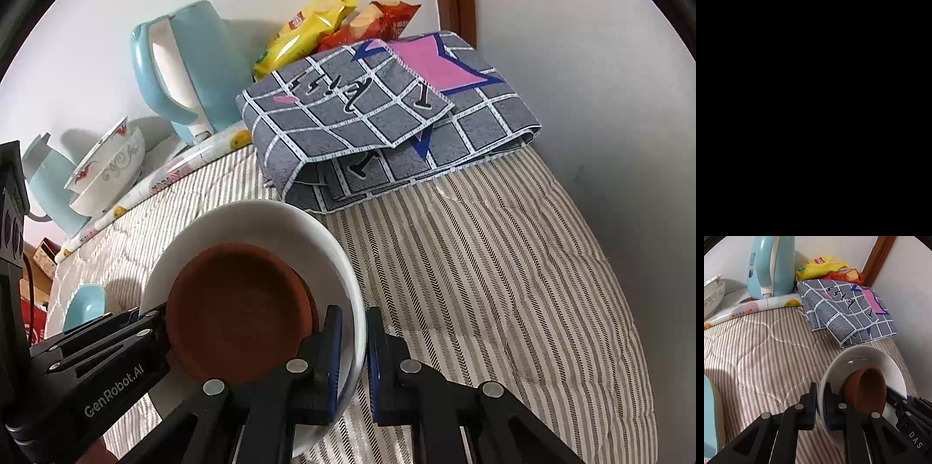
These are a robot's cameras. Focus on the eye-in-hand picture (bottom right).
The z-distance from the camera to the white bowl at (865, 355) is 12.3 centimeters.
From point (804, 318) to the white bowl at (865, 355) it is 17.2 centimeters.
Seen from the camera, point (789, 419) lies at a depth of 5.8 centimeters.
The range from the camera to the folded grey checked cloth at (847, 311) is 23.0 centimeters.
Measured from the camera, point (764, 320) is 21.7 centimeters away.
